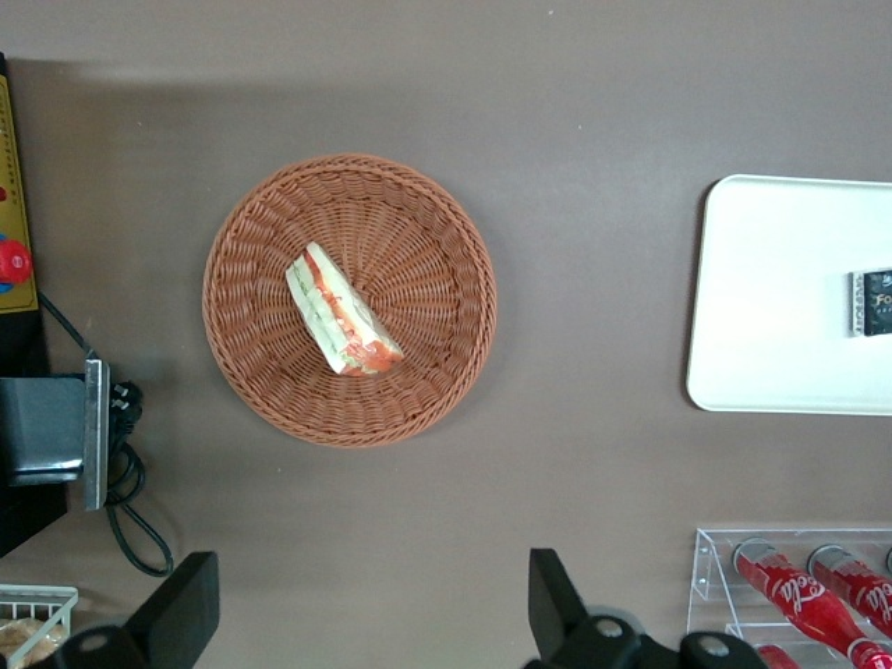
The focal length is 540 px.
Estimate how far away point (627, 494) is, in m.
0.64
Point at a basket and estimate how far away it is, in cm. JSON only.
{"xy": [404, 243], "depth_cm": 57.5}
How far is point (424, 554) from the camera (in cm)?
63.7
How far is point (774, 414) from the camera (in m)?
0.63
